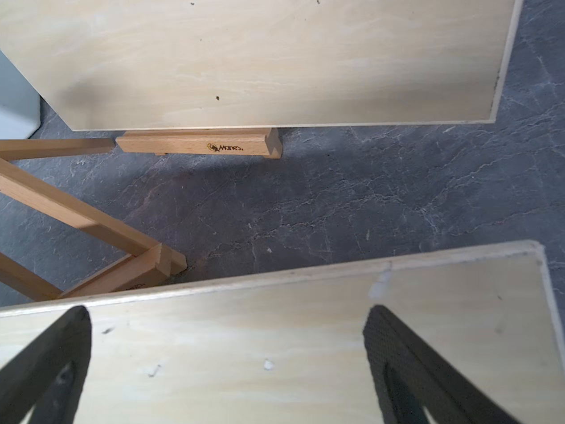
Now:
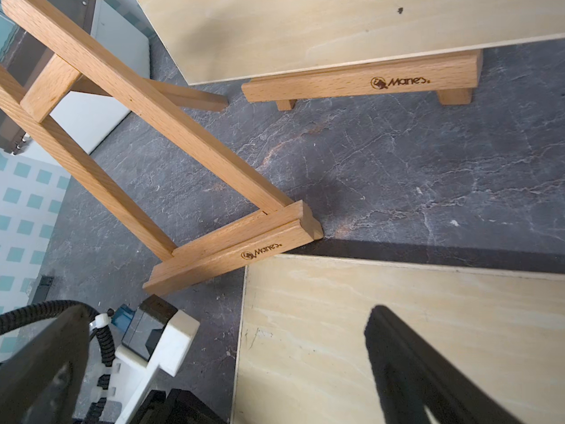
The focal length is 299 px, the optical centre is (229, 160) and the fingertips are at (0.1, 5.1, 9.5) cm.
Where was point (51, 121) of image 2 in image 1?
out of view
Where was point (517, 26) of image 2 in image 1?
[286, 117]
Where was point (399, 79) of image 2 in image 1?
[224, 146]
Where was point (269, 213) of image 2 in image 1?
[136, 255]
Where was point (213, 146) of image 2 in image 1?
[75, 209]
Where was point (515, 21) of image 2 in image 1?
[284, 114]
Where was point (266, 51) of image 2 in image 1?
[132, 112]
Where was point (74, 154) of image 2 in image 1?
out of view
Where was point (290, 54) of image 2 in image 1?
[151, 116]
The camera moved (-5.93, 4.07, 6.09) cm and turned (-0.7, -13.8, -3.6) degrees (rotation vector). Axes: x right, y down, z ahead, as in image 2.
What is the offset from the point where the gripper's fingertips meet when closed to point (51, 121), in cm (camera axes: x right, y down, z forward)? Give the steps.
Same point in image 1: out of view, so can't triangulate
Estimated depth ≈ 25.0 cm
Right of the camera ≈ -14.9 cm
Down from the camera ≈ -3.0 cm
Offset = (right, down, depth) - fingertips = (-14.9, -3.0, 25.0) - (0.1, 5.1, 9.5) = (-15.0, -8.1, 15.5) cm
Is that point where the fingertips would close? no
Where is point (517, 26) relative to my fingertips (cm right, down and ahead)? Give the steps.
Same point in image 1: (286, 117)
Lens distortion: small
Corrected for the turn = (286, 117) rotated by (0.7, 13.8, 3.6) degrees = (369, 116)
Parallax in x = 369 - 517 = -148 px
Pixels from centre = 369 - 229 = 140 px
Depth = (focal length · move right - pixels from centre · move ahead) / parallax = (299 · (-5.93) - 140 · 6.09) / (-148) = (-1773.07 - 852.6) / (-148) = -2625.67 / (-148) = 17.7 cm
Right of the camera ≈ 17.1 cm
Down from the camera ≈ -7.3 cm
Offset = (right, down, depth) - fingertips = (17.1, -7.3, 17.7) - (0.1, 5.1, 9.5) = (17.0, -12.4, 8.2) cm
Is that point where the fingertips would close? no
